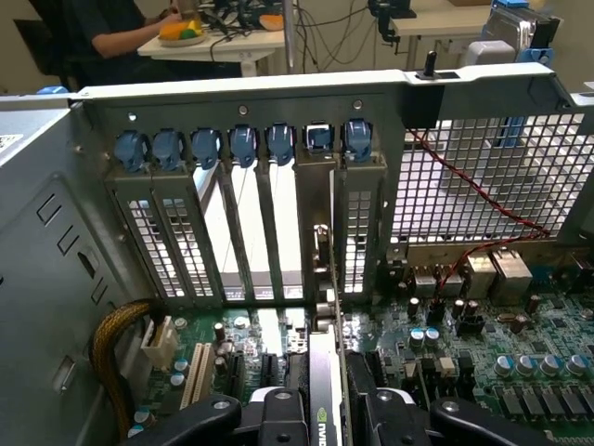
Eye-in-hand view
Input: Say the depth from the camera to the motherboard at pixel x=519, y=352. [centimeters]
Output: 22.1 cm
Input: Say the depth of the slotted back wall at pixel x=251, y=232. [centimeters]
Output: 33.6 cm
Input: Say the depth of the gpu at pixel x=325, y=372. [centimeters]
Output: 13.8 cm
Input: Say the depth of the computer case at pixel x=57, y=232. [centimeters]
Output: 16.1 cm
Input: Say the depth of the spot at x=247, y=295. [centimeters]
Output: 25.4 cm
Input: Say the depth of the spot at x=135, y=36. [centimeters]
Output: 159.8 cm
